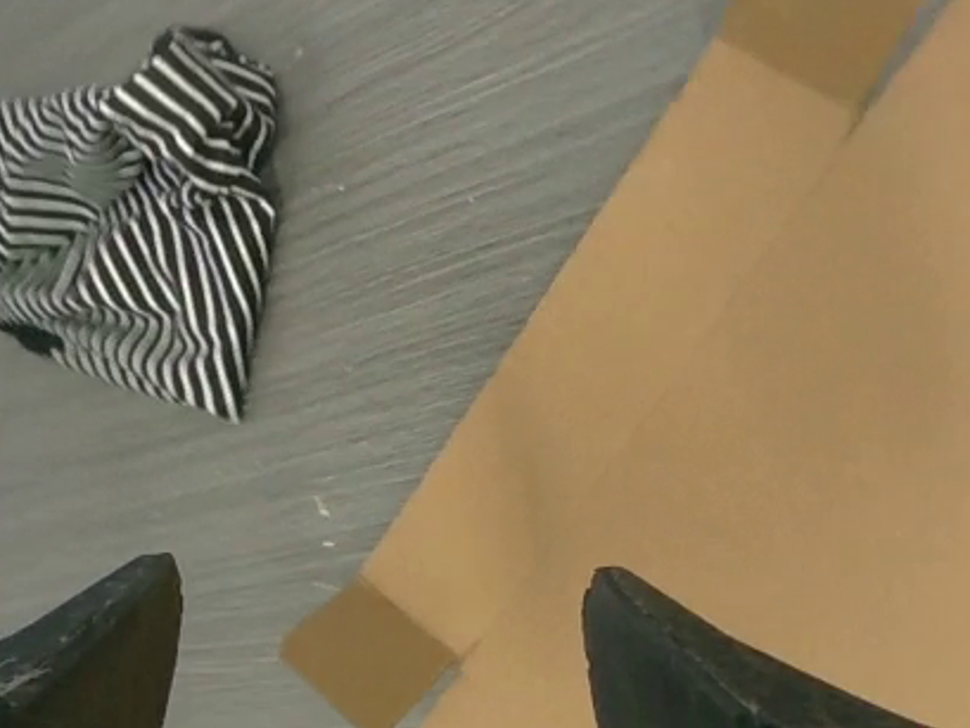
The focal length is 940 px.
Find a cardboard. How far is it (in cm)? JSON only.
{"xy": [819, 13], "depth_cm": 32.5}
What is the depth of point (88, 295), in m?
0.455
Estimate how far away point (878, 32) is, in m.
0.316
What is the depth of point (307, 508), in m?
0.429
